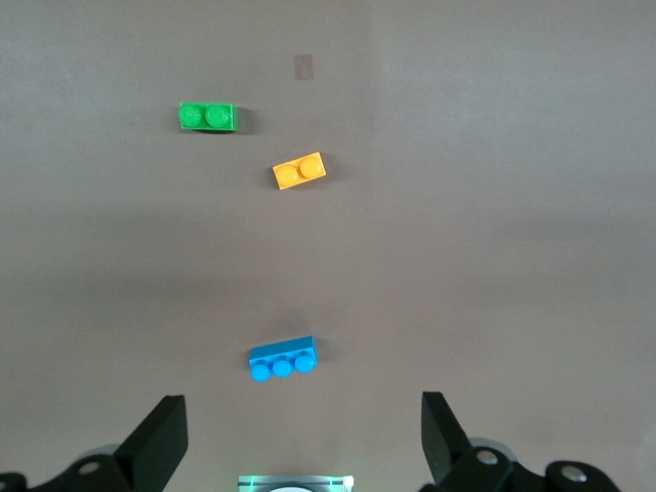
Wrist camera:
the block near 283,358 sideways distance from gripper (inches): left 2.3
the block near 283,358 ahead of fingertips along the gripper's axis (inches): 15.3
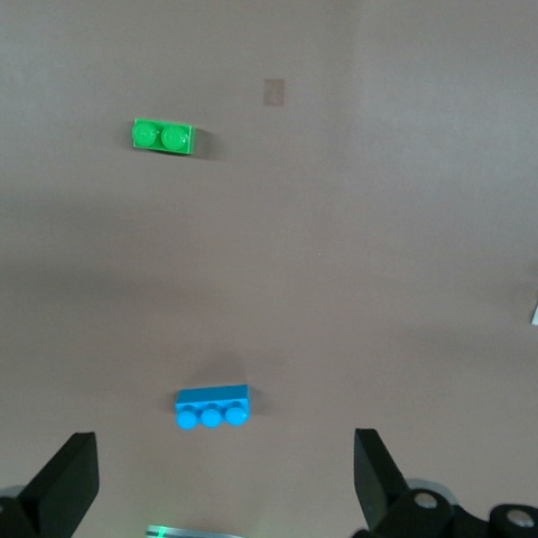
the block near 213,406 sideways distance from gripper (inches): left 1.8
the block near 213,406 ahead of fingertips along the gripper's axis (inches): 15.2
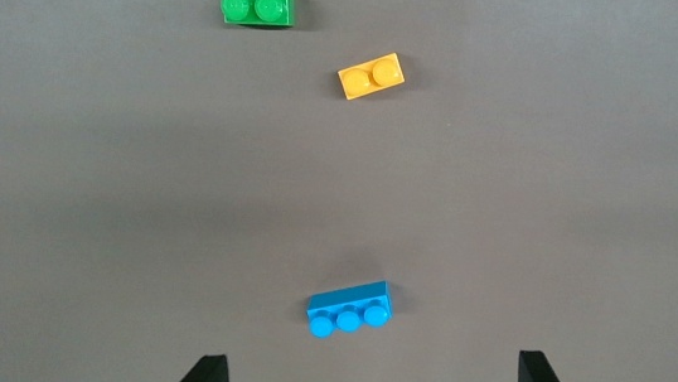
the block near 348,309 sideways distance from gripper (inches): left 2.3
the block near 348,309 ahead of fingertips along the gripper's axis (inches): 15.1
